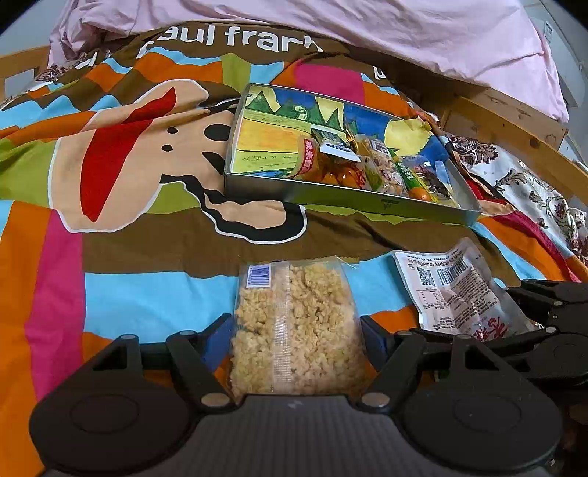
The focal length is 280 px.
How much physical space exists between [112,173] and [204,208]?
0.339 feet

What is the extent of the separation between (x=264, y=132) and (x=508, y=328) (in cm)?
36.2

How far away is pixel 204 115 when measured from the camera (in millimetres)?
322

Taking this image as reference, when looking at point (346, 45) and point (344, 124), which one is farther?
point (346, 45)

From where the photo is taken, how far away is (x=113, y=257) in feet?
0.495

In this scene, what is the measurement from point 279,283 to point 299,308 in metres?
0.021

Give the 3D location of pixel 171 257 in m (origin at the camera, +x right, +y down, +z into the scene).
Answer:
(-0.085, 0.002, 0.172)

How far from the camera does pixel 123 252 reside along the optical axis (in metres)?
0.157

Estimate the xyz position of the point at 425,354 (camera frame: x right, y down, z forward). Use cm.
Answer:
(4.6, 3.5, 8.4)

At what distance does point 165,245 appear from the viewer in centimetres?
17.7

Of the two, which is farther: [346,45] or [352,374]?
[346,45]

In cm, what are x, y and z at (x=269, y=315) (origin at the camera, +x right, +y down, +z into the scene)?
(-1.4, 3.2, 14.2)

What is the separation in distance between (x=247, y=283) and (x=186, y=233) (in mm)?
71

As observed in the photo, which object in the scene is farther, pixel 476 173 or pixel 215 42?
pixel 476 173

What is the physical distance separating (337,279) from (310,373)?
62 millimetres

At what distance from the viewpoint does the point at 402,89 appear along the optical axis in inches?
28.86

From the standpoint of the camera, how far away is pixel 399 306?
0.648 ft

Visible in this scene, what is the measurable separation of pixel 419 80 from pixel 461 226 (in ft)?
2.160

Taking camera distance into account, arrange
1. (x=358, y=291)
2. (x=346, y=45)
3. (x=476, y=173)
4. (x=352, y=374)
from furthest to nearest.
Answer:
1. (x=346, y=45)
2. (x=476, y=173)
3. (x=358, y=291)
4. (x=352, y=374)

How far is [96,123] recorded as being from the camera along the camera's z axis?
200 millimetres

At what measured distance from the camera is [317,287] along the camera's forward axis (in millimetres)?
156

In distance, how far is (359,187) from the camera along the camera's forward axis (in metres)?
0.294

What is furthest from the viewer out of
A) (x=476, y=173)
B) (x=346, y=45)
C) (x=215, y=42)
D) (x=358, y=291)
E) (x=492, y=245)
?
(x=346, y=45)
